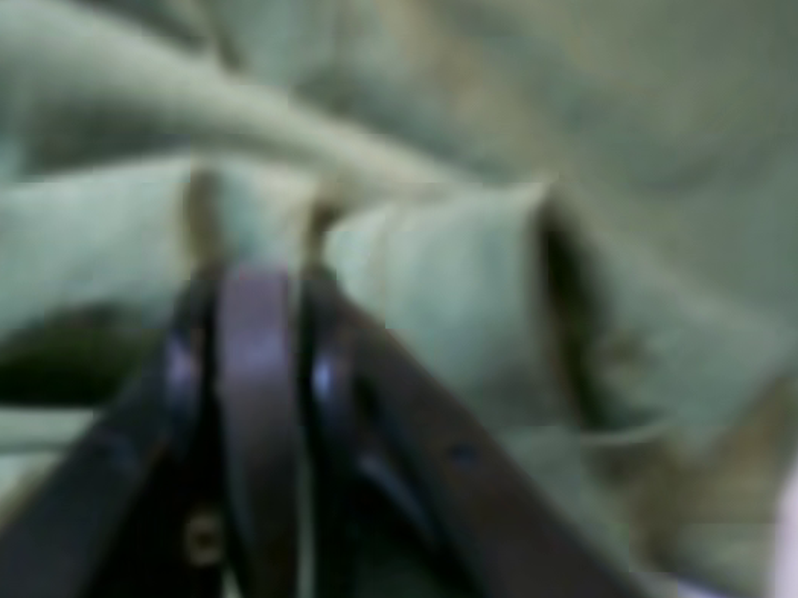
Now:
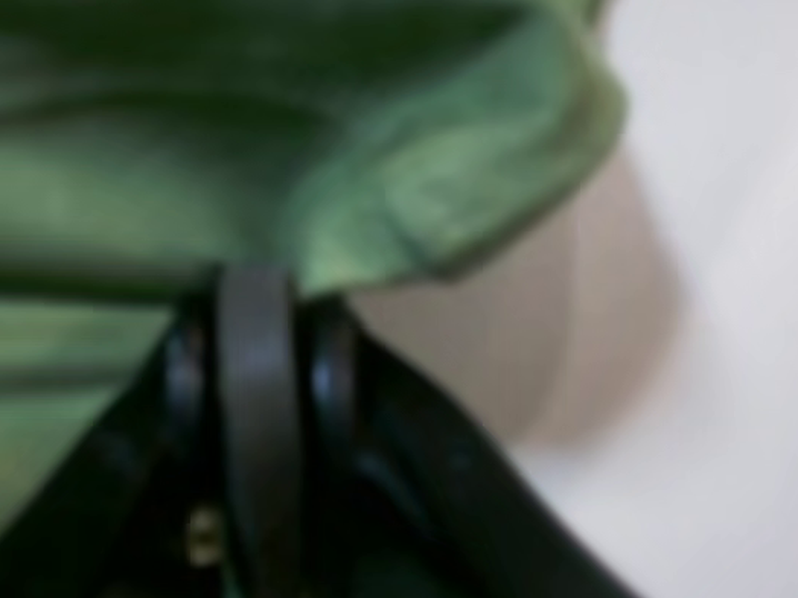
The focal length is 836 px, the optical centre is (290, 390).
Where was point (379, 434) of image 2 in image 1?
on the gripper
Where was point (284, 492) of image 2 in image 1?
on the gripper
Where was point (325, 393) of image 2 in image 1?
on the gripper
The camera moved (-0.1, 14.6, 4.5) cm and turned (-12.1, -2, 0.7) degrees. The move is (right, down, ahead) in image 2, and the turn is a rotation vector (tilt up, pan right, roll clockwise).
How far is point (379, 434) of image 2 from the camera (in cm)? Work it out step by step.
Match in image 1: it moves with the camera, so can't triangulate
Depth by eye ~ 8.8 cm
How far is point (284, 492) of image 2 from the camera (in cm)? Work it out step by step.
Match in image 1: it moves with the camera, so can't triangulate
Depth by eye ~ 9.3 cm
